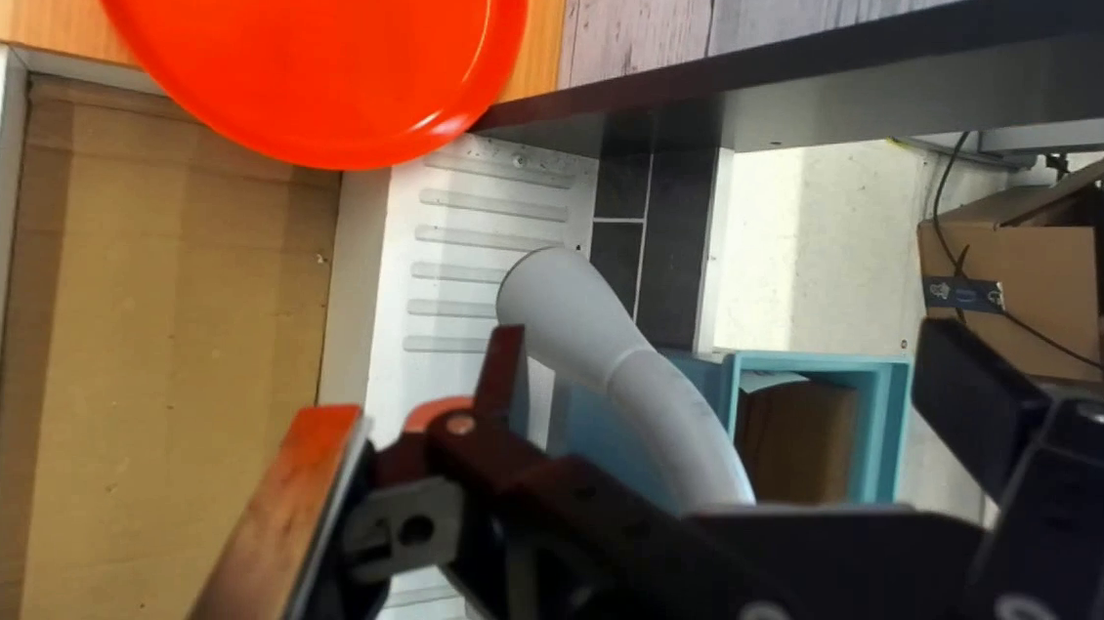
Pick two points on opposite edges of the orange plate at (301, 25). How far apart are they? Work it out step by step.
True size ≈ 16.6 cm
Edges: (120, 43), (521, 43)
Apparent size = 521 - 120 = 401 px
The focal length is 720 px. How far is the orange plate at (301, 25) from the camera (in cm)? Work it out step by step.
Depth = focal length × true size / apparent size = 720 × 16.6 / 401 = 29.8 cm
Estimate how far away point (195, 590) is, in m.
0.392
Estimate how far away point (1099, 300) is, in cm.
143.6
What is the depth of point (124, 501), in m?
0.369
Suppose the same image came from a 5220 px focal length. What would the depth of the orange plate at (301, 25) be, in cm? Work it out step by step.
Depth = focal length × true size / apparent size = 5220 × 16.6 / 401 = 216.1 cm
